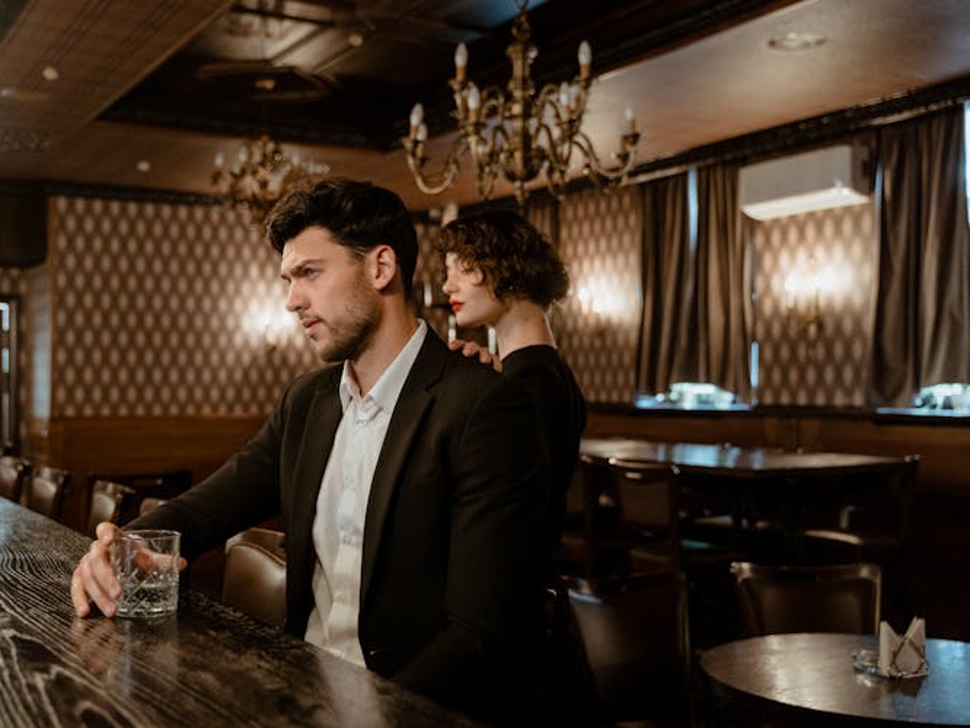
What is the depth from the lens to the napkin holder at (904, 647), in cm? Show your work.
Edges: (914, 618), (914, 677)
Actual size across the view ≈ 13.1 cm
Size in the image = 677 - 618 = 59 px
Focal length ≈ 1080 px
Depth = focal length * actual size / size in the image = 1080 * 13.1 / 59 = 239.8 cm
